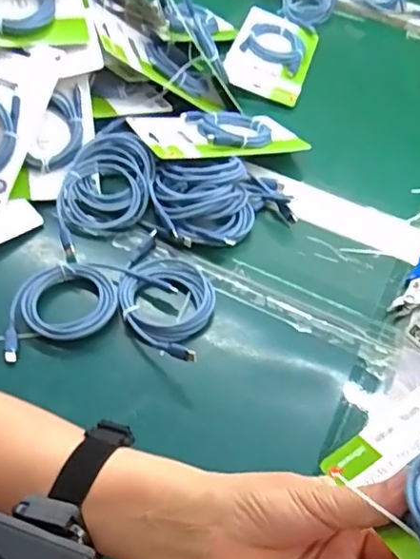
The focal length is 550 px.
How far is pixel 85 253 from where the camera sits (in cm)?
54.6

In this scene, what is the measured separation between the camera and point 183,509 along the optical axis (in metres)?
0.279

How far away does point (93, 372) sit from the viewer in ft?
1.483

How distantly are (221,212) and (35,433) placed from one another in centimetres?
29.8

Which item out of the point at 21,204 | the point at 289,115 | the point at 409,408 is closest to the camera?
the point at 409,408

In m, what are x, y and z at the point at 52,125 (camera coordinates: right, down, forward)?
(-0.161, -0.154, 0.587)

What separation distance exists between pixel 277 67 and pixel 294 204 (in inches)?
10.32

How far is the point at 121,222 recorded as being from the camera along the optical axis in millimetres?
551

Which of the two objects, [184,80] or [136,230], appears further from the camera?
[184,80]

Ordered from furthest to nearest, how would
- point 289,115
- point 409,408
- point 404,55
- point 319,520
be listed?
1. point 404,55
2. point 289,115
3. point 409,408
4. point 319,520

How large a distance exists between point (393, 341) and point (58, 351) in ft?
0.959

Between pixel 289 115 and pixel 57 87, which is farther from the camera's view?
pixel 289 115

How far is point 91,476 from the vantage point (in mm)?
296

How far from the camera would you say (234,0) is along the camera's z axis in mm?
916

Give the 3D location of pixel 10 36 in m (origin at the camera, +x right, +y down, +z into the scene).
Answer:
(-0.195, -0.232, 0.571)

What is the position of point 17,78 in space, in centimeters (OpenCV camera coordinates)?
(-19.0, -19.5, 57.5)

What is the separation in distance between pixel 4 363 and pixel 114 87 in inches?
13.39

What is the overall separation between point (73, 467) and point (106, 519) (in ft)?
0.116

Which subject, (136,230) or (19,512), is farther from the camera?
(136,230)

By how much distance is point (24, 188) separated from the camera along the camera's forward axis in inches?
22.01

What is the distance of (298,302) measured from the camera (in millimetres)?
511

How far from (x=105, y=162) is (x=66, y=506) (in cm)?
38.1

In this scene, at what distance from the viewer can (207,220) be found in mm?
537
